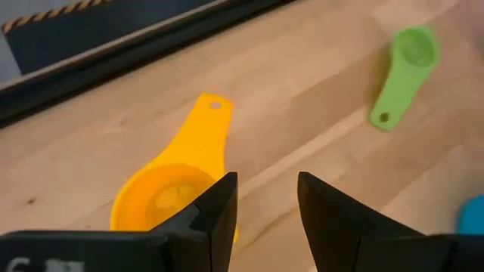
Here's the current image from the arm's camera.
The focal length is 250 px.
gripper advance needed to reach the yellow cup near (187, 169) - 5.6 centimeters
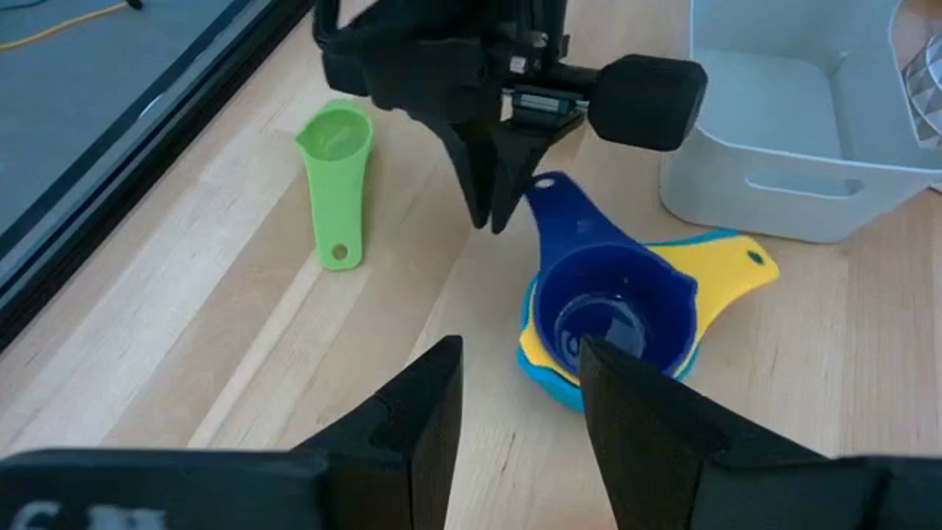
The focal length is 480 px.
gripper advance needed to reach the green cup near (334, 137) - 27.2 centimeters
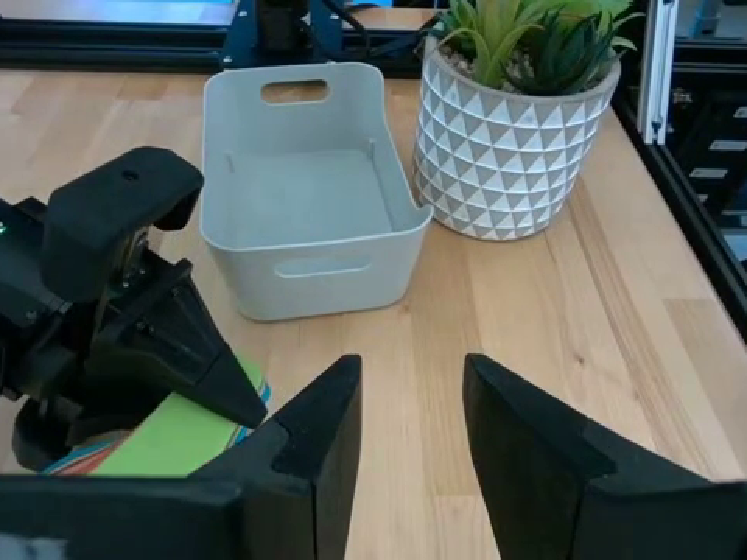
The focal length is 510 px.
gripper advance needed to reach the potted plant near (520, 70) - 24.6 centimeters
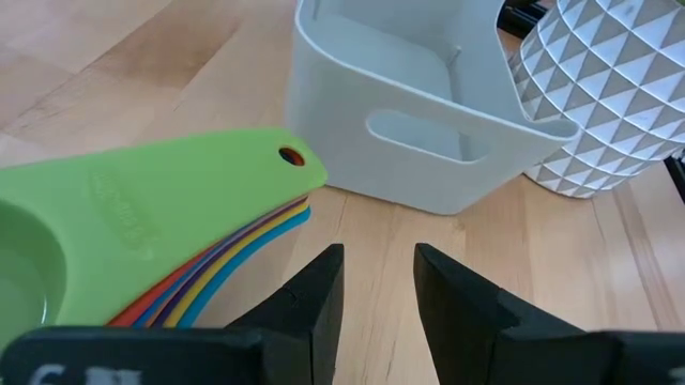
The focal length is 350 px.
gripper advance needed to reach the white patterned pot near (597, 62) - 11.9 centimeters
